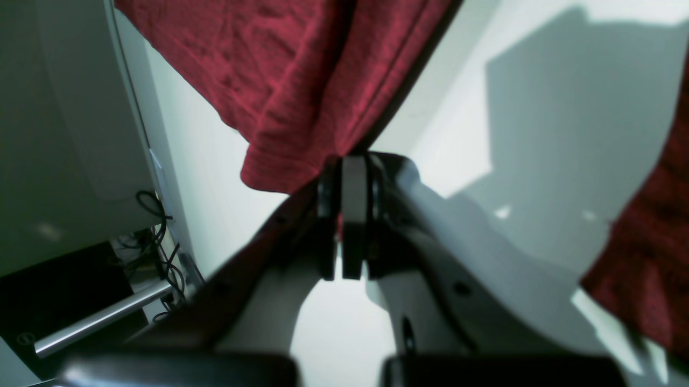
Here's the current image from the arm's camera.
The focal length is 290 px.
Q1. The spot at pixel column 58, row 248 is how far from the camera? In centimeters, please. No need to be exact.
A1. 58

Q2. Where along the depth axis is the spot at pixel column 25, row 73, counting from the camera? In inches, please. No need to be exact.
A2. 17

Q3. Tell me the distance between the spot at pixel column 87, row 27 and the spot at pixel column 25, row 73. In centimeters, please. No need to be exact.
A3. 12

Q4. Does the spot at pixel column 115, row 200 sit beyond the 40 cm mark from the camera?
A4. Yep.

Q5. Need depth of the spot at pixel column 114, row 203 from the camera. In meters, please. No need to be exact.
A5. 0.61

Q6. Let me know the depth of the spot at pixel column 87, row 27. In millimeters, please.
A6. 444

